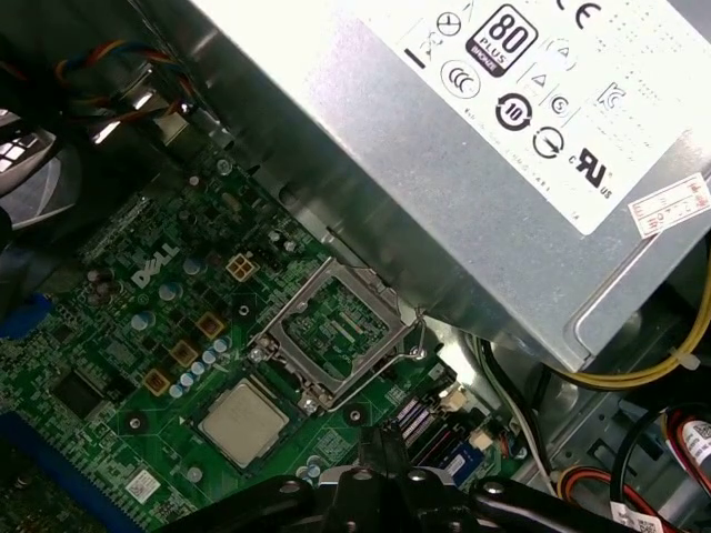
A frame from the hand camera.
<question>From the camera's viewpoint, would 'go left of the power supply at column 468, row 146' be a good hint for finding the cpu at column 242, row 423?
[A] yes
[B] no</question>
<answer>A</answer>
<question>If both were the same real size, which would look bigger in the photo: the power supply at column 468, row 146 or the cpu at column 242, row 423?
[A] the cpu
[B] the power supply</question>
<answer>B</answer>
<question>Pulled directly away from the camera, would the power supply at column 468, row 146 lead the way ahead of the cpu at column 242, row 423?
[A] no
[B] yes</question>
<answer>A</answer>
<question>Which piece, right or left, would the cpu at column 242, row 423 land in if the picture were sliced top to bottom at a point between the cpu at column 242, row 423 and the power supply at column 468, row 146?
[A] left
[B] right</question>
<answer>A</answer>
<question>Plotting raw top-origin pixel (x, y) centers on a standard y-up chart, which point sits nearer the chart's top, the power supply at column 468, row 146 or the cpu at column 242, row 423?
[A] the cpu
[B] the power supply</question>
<answer>A</answer>
